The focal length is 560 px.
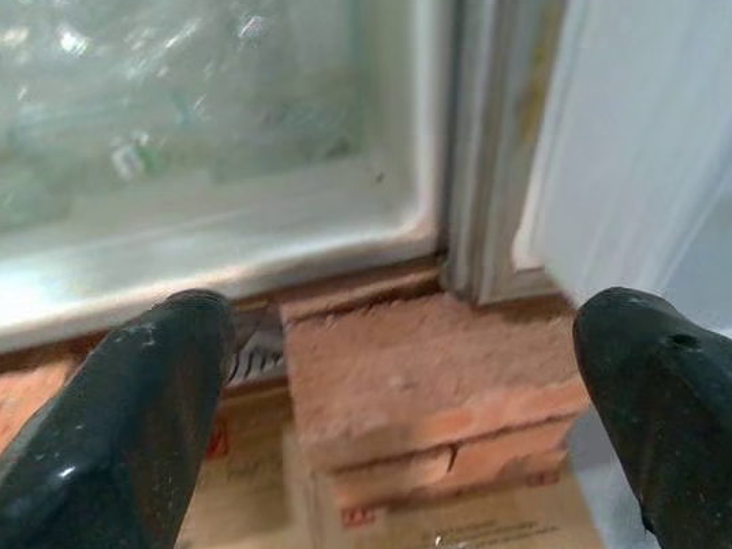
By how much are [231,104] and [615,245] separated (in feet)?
0.860

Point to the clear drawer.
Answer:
(167,112)

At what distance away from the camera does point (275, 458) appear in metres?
0.544

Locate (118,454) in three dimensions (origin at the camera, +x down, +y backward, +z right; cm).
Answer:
(1.9, -5.9, -2.6)

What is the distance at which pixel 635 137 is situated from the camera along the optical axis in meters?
0.199

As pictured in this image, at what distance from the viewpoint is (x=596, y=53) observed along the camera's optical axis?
20.3 cm

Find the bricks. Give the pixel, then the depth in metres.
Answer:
(432, 372), 0.363 metres

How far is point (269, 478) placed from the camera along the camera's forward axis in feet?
1.746

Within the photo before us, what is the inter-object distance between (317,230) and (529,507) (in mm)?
324

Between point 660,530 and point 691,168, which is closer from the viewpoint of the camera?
point 660,530

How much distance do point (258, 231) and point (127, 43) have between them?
5.38 inches

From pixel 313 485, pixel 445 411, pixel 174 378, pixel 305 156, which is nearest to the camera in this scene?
pixel 174 378

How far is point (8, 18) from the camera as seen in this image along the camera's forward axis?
0.307 metres

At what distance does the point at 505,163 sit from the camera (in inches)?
10.48

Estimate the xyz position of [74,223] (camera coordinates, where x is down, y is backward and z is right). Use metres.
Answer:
(-0.037, -0.404, -0.210)

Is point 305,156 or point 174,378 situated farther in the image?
point 305,156

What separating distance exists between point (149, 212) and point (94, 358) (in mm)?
360

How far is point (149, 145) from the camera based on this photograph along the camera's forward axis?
0.385 m

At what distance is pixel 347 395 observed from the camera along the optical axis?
358mm
